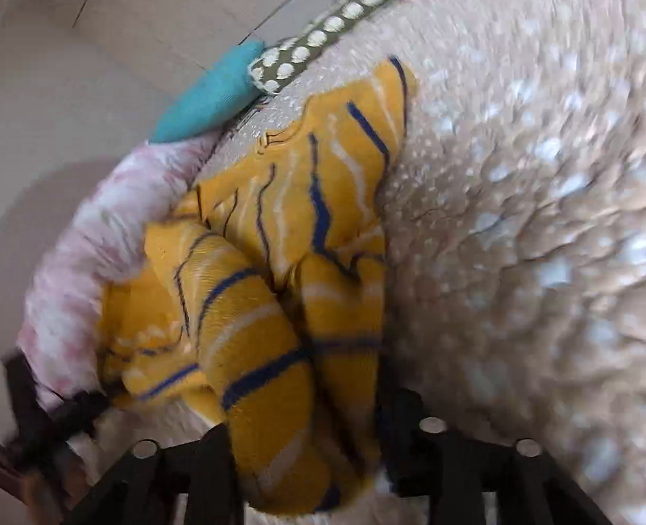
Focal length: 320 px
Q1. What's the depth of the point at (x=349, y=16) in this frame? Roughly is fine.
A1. Roughly 54 centimetres.

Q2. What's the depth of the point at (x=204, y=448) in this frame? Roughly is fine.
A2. Roughly 7 centimetres.

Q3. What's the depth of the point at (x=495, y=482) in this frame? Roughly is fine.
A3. Roughly 6 centimetres.

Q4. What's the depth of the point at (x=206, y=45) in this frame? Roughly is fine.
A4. Roughly 172 centimetres.

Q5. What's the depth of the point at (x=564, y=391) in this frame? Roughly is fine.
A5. Roughly 7 centimetres.

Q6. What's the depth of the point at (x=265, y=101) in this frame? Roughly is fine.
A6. Roughly 81 centimetres.

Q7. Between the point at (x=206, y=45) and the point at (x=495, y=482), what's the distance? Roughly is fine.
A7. I'd say 241 centimetres.

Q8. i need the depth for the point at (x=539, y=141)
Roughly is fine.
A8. About 13 centimetres.

